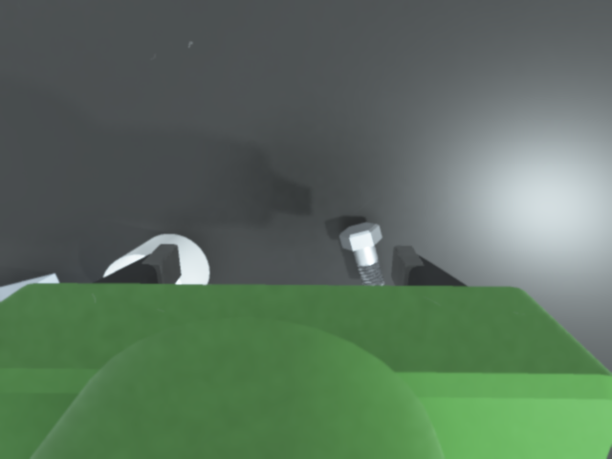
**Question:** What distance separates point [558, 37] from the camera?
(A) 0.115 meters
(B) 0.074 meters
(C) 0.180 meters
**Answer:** (C) 0.180 meters

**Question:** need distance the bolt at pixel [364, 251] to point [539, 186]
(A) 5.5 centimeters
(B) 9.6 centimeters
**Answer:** (B) 9.6 centimeters

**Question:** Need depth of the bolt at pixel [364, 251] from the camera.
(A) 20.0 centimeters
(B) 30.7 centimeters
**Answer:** (A) 20.0 centimeters

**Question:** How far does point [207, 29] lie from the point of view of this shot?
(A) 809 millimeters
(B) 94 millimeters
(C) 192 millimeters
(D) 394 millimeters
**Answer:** (C) 192 millimeters

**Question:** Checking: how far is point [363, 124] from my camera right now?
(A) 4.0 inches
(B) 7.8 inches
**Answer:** (B) 7.8 inches

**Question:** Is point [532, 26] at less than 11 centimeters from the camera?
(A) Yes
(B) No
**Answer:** (B) No

